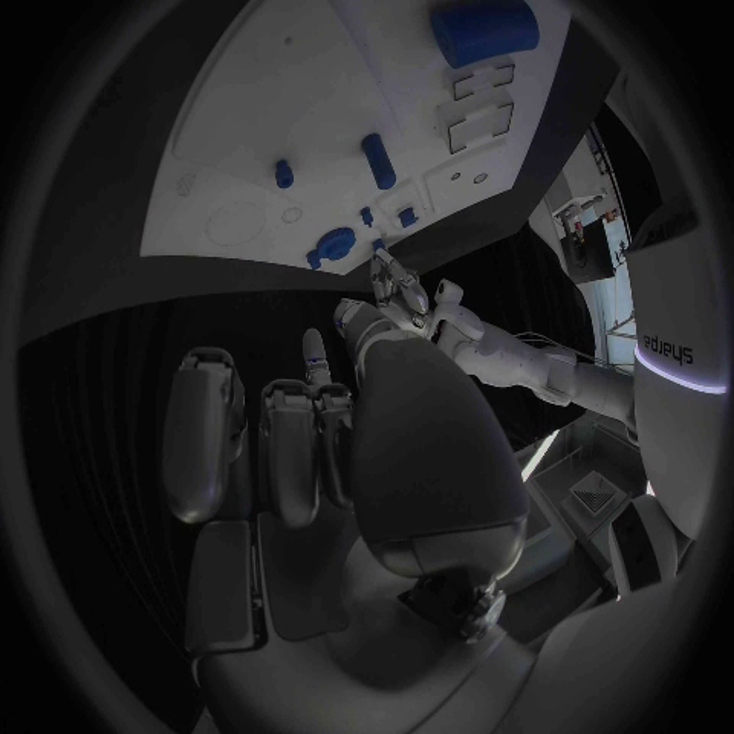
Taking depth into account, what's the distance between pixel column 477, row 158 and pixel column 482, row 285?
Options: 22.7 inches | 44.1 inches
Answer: 44.1 inches
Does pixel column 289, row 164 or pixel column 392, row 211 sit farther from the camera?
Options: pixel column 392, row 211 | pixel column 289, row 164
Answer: pixel column 392, row 211
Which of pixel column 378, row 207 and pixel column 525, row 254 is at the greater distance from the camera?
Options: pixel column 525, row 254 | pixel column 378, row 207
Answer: pixel column 525, row 254
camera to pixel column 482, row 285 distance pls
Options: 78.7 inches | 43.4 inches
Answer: 43.4 inches
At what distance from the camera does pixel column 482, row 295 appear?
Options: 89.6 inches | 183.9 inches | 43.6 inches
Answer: 43.6 inches
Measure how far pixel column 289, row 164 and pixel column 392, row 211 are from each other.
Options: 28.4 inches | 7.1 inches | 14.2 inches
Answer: 7.1 inches
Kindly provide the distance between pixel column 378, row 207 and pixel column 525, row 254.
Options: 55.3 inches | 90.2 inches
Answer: 55.3 inches
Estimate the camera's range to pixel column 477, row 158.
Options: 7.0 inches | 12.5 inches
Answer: 7.0 inches
